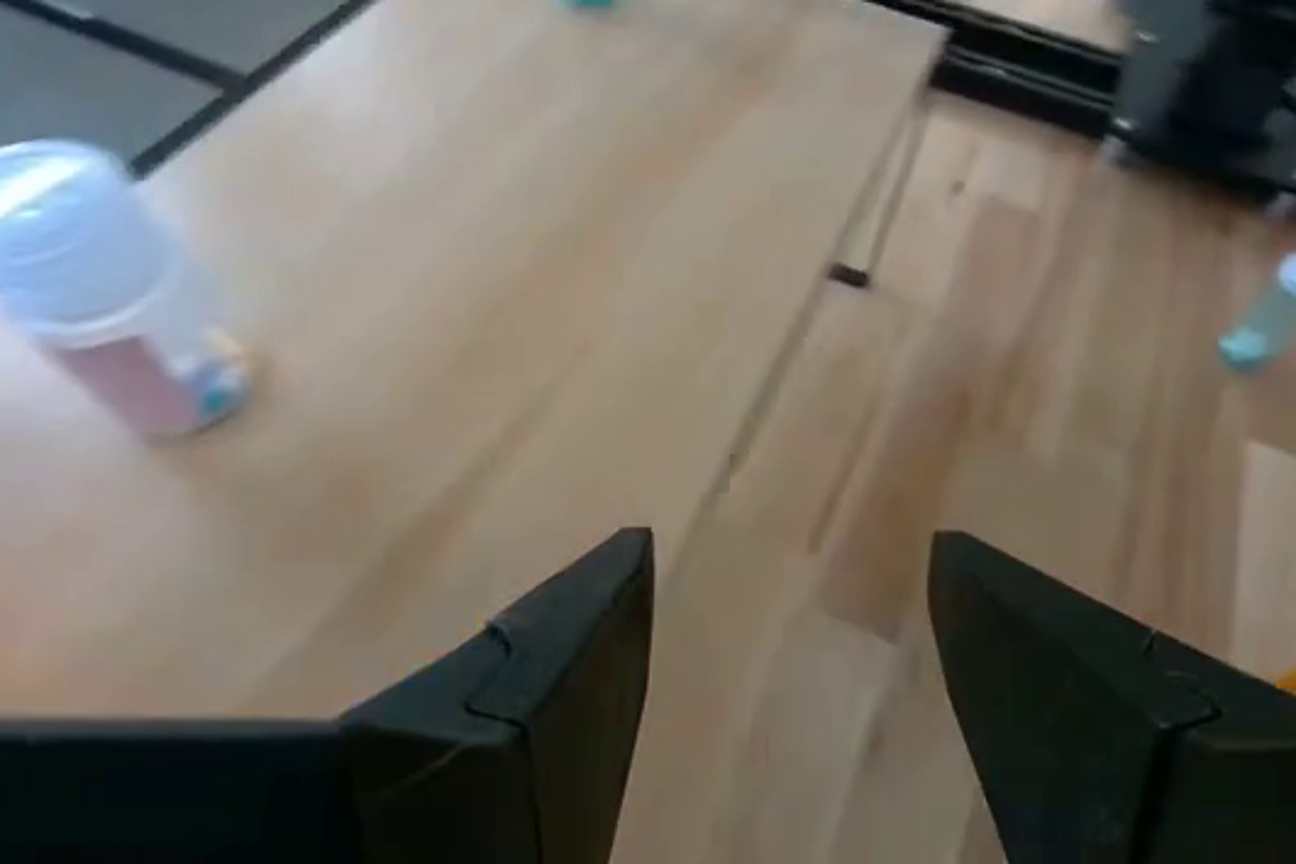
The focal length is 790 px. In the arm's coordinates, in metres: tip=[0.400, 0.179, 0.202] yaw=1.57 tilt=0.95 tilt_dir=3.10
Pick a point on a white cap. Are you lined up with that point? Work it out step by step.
White cap: pixel (59, 240)
Where the gripper would land if lowered vertically: (734, 821)
Error right in the picture ~ -0.140 m
Error up in the picture ~ 0.070 m
Picture right, in the arm's axes = (cos(yaw), sin(yaw)) = (cos(1.57), sin(1.57)) = (0.001, 1.000)
Picture up, in the arm's axes = (-sin(yaw), cos(yaw)) = (-1.000, 0.001)
Move = error right * picture right + error up * picture up = -0.140 * (0.001, 1.000) + 0.070 * (-1.000, 0.001) = (-0.070, -0.140) m
New position = tip + move = (0.400, 0.179) + (-0.070, -0.140) = (0.330, 0.039) m
Distance to move = sqrt((-0.070)**2 + (-0.140)**2) = 0.157 m
Lined up (within 0.02 m)? 0.157 >= 0.02, so no
